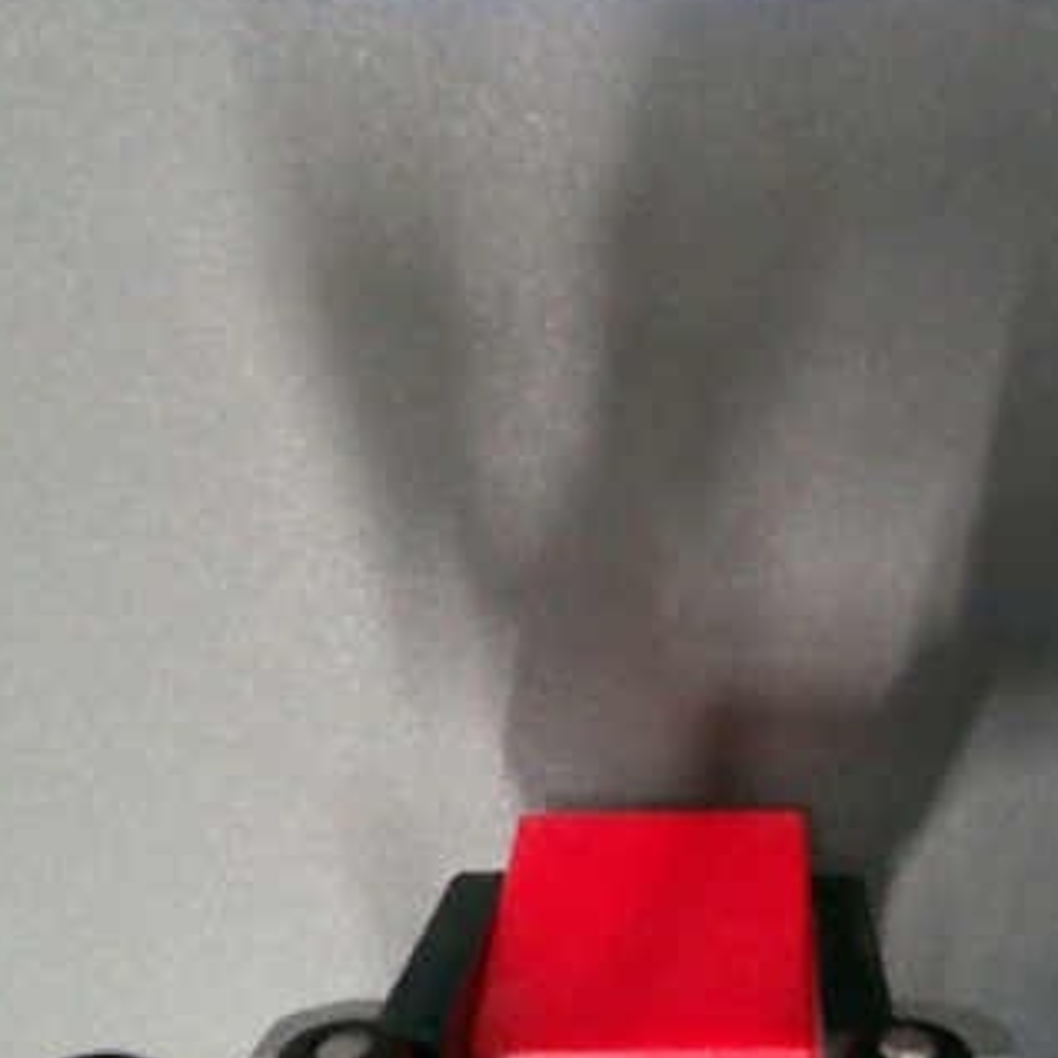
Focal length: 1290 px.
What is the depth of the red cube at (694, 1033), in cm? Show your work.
Physical size ~ 3.5 cm
Opposite edges: (474, 1033), (820, 1033)
Size in the image = 820 - 474 = 346 px
Depth = focal length * physical size / size in the image = 1290 * 3.5 / 346 = 13.0 cm
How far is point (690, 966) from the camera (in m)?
0.137
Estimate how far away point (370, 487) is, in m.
0.141
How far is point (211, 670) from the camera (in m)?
0.155
